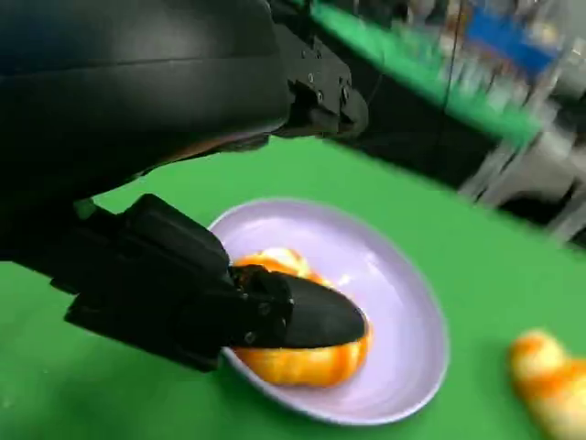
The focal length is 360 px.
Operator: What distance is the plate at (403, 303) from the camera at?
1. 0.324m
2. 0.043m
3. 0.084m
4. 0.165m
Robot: 1.
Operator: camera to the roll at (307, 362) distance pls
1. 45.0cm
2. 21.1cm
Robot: 2.
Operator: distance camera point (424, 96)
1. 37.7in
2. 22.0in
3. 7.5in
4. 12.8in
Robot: 1.
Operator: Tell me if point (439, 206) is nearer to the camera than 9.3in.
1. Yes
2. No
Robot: 2.
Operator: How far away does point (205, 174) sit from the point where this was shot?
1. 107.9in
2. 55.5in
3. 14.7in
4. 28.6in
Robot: 3.
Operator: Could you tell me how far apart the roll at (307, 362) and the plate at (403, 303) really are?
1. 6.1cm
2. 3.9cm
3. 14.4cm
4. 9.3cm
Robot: 3.
